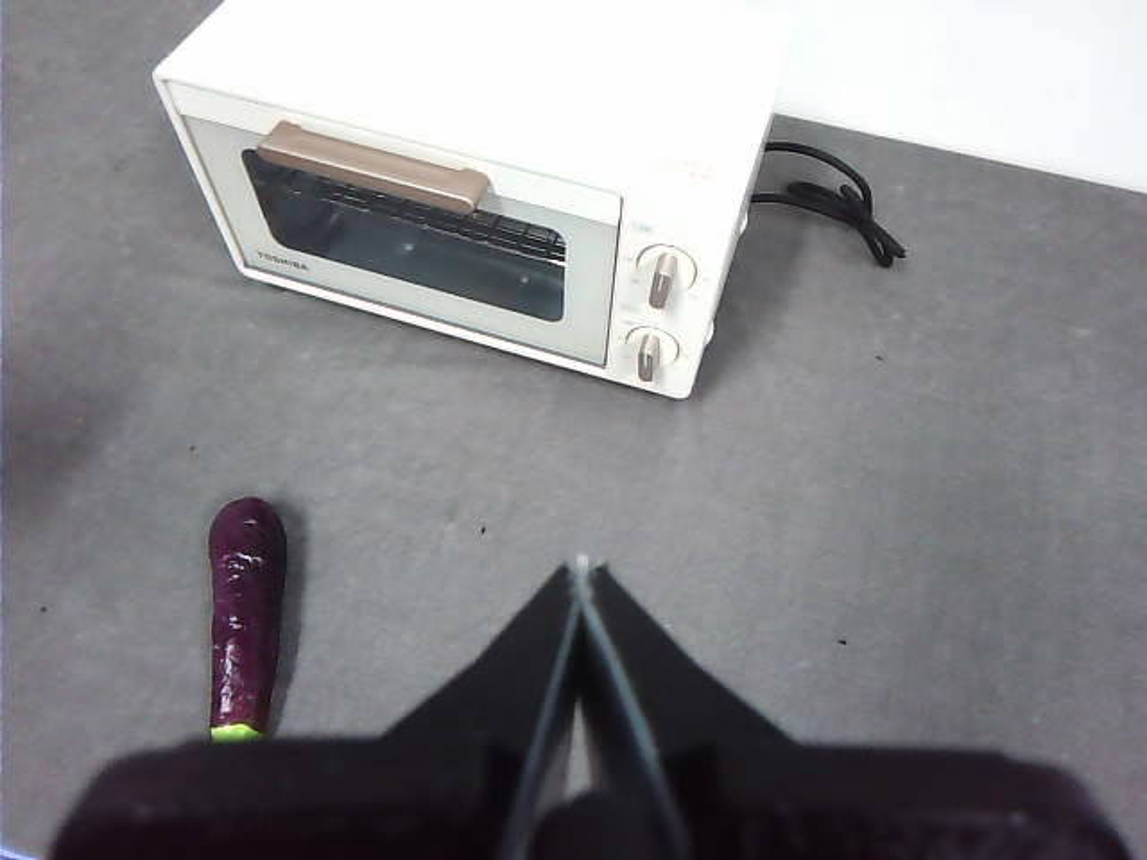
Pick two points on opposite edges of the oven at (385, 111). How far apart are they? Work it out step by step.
Physical size ≈ 35.6 cm
Endpoints: (171, 54), (744, 209)
Size in the image = √((744 - 171)² + (209 - 54)²) = 594 px
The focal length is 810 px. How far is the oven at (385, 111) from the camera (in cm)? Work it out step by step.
Distance = focal length · physical size / size in the image = 810 · 35.6 / 594 = 48.5 cm
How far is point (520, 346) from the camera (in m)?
0.605
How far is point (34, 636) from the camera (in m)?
0.496
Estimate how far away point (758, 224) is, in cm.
73.8
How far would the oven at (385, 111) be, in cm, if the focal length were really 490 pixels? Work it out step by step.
Distance = focal length · physical size / size in the image = 490 · 35.6 / 594 = 29.4 cm
